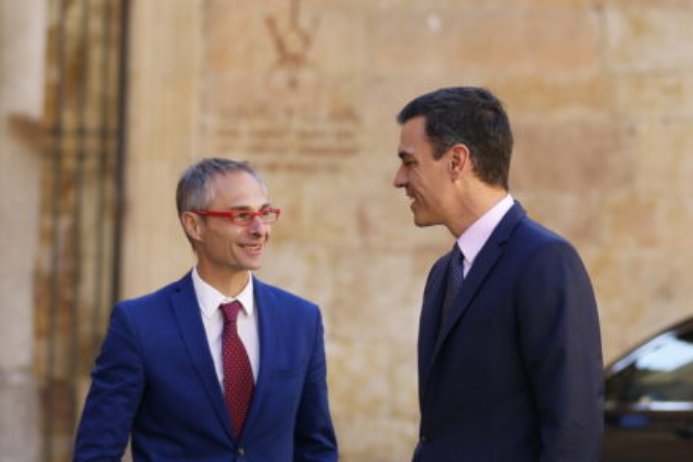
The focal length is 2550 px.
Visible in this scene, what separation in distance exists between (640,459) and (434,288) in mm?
5671

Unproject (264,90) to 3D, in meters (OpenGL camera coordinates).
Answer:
(-0.53, 0.91, -16.67)

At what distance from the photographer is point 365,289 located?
16.4 meters

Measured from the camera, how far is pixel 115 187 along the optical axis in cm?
1674

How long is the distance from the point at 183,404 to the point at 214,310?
246 millimetres

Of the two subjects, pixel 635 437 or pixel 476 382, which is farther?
pixel 635 437

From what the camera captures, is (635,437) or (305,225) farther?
(305,225)

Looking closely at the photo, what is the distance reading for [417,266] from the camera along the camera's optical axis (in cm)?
1639

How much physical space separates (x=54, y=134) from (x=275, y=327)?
1109 cm

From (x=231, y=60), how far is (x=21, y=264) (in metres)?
2.32

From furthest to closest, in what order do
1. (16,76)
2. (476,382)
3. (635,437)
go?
(16,76), (635,437), (476,382)

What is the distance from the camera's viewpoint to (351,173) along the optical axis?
16446 mm

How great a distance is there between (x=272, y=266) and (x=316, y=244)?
0.32 metres

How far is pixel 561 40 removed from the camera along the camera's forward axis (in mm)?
16217

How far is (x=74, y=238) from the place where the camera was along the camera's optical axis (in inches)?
662

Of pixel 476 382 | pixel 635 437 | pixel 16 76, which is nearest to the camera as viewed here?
pixel 476 382

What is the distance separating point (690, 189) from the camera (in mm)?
15963

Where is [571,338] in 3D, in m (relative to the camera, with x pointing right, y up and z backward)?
(0.46, -0.22, -5.20)

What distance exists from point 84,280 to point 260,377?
11.1m

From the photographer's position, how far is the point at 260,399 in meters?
5.79

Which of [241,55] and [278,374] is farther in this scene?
[241,55]

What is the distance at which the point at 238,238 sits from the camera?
5785 millimetres

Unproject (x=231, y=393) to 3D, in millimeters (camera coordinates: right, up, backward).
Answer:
(-260, -369, -5809)
